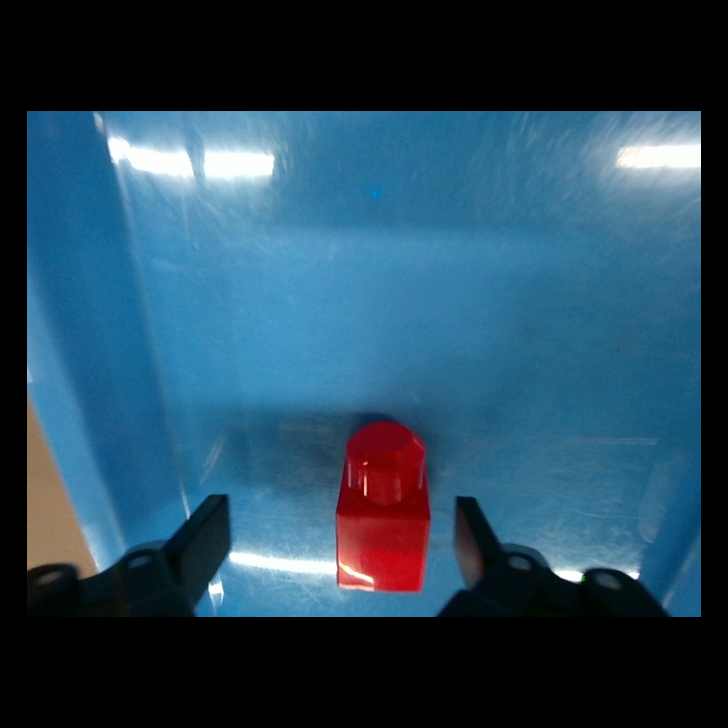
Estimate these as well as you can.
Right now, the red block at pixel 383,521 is 35 mm from the gripper tips.
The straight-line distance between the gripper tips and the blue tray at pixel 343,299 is 90 mm.
